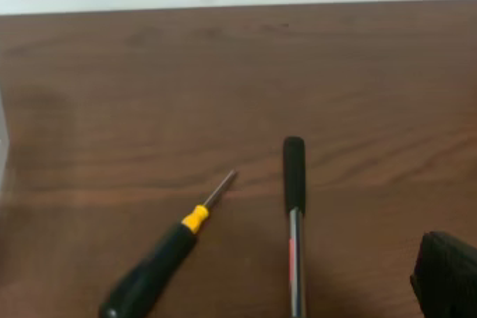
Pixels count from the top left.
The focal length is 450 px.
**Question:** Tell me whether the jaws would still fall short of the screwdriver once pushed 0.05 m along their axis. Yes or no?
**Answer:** yes

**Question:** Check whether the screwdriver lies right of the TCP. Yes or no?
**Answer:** no

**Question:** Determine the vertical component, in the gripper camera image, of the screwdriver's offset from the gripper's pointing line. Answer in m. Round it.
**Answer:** down 0.13

